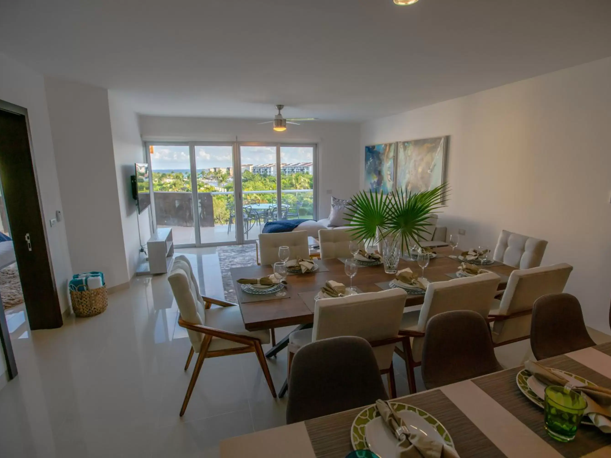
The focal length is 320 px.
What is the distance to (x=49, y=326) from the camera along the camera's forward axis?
3246 mm

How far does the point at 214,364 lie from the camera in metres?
2.64

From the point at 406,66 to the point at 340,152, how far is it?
13.2 feet

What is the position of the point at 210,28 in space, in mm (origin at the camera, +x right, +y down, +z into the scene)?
(-607, -1286, 2065)

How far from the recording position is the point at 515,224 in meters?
3.51

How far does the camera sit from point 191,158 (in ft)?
20.2

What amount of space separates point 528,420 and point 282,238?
2293mm

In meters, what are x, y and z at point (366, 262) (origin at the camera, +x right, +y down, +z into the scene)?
(0.54, 0.30, 2.83)

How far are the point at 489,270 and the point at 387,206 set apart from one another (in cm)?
98

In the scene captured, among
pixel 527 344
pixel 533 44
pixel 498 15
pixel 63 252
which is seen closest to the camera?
pixel 498 15

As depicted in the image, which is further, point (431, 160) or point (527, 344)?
point (431, 160)

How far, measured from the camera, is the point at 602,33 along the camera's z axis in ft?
6.92

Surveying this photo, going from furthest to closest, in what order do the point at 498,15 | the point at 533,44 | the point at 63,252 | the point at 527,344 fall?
the point at 63,252 → the point at 527,344 → the point at 533,44 → the point at 498,15

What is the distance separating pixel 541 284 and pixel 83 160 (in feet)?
14.7

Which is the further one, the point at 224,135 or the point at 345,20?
the point at 224,135

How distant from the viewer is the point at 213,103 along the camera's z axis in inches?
179

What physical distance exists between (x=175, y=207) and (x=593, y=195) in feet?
20.4

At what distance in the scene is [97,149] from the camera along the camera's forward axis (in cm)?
376

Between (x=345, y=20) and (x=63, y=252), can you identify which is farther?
(x=63, y=252)

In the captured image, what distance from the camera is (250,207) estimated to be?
6644mm

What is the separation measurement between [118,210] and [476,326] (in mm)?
4026

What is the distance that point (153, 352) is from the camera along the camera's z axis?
2800 mm

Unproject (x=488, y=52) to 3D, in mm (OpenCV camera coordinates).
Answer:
(1445, -1395, 2491)
